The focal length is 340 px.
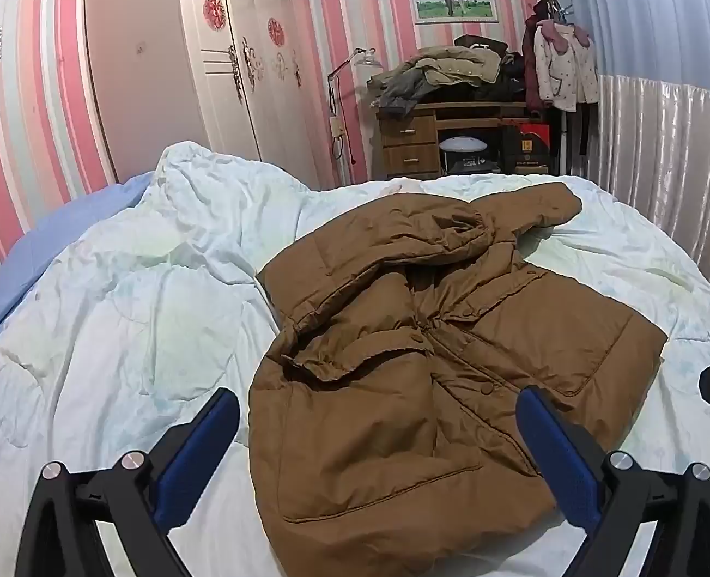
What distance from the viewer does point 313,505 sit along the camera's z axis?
233 millimetres

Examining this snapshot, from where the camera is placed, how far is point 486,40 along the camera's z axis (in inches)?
84.27

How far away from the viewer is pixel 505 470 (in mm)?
279

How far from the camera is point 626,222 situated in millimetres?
671

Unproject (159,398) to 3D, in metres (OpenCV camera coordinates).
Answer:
(-0.322, 0.173, 0.459)

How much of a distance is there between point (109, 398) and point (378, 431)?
44.9 centimetres

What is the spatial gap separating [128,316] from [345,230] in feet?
1.57

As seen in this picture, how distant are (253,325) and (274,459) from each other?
1.138ft

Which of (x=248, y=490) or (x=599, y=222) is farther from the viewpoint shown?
(x=599, y=222)

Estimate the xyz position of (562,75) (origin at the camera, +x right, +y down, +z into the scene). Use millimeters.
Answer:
(1593, -1714, 1864)

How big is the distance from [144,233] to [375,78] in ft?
8.01

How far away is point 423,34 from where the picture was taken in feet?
7.65

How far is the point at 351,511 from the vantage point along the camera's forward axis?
22.9cm

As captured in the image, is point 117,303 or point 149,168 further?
point 149,168

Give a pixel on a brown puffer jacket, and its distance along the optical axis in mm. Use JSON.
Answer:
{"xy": [419, 363], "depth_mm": 376}

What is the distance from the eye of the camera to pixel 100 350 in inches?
19.32

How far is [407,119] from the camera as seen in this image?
241.7cm

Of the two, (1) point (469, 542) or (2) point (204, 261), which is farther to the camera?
(2) point (204, 261)

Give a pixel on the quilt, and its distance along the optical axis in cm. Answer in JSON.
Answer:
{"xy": [103, 330], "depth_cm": 52.9}
